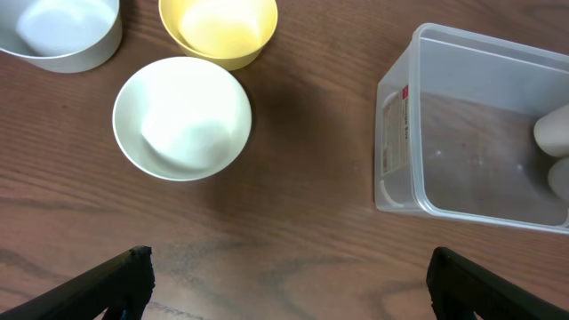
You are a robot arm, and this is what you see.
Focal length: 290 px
Input: If the gripper moves left in the camera's view, relative to the yellow cup at 220,29 is it heading toward it or away from it?
Output: Toward it.
Input: If I crop a thin strip at a time from the left side, which of the yellow cup at 220,29 or the white cup at 552,125 stays in the picture longer?
Output: The white cup.
